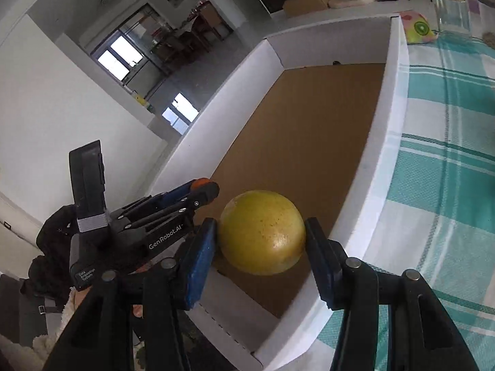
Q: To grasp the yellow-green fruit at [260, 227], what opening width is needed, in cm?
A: In reality, the yellow-green fruit at [260, 227] is 4.8 cm wide.
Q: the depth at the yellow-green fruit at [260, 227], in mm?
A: Relative to the camera, the yellow-green fruit at [260, 227] sits at a depth of 102 mm.
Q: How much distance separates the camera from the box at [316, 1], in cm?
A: From the lens, the box at [316, 1] is about 185.6 cm away.
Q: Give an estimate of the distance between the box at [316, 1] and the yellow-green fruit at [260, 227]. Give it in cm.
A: The estimated distance from the yellow-green fruit at [260, 227] to the box at [316, 1] is 277.5 cm.
